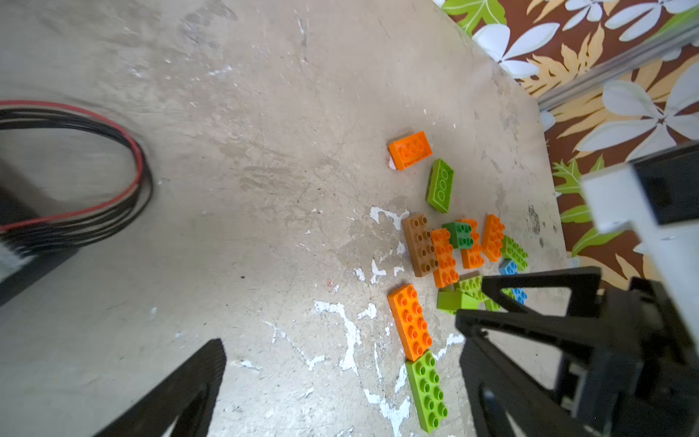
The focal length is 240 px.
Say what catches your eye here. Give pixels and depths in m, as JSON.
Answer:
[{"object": "orange brick", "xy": [409, 321], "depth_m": 0.245}, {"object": "dark green brick", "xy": [459, 235], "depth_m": 0.311}, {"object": "blue brick", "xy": [509, 266], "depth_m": 0.386}, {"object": "brown brick", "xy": [419, 245], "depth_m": 0.277}]

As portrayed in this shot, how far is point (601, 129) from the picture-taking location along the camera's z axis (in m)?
0.60

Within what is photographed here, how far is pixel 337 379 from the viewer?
0.676ft

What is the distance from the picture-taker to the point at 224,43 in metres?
0.21

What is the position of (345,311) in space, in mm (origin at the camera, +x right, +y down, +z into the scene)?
(-1, 82, 222)

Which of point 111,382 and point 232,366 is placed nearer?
point 111,382

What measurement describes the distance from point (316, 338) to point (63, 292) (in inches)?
6.16

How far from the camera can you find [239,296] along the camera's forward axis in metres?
0.18

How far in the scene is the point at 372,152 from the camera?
27.9 centimetres

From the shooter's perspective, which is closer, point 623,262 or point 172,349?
point 172,349

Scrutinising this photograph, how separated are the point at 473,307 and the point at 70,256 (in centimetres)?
33.8

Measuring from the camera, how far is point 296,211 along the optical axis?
0.21 m

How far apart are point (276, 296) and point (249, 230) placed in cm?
5.3

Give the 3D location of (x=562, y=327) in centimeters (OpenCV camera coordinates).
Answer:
(11.5, 5.6, 13.0)

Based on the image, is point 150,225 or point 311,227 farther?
point 311,227

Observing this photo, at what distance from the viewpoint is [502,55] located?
587mm

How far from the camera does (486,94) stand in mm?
488

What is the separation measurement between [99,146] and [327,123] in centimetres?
17.2
